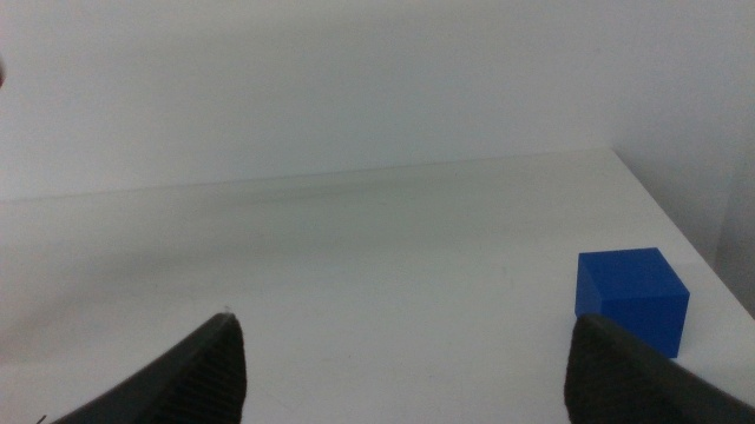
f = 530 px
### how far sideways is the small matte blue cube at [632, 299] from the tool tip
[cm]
right by 13.8

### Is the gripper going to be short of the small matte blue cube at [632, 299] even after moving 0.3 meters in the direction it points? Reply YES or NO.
NO.

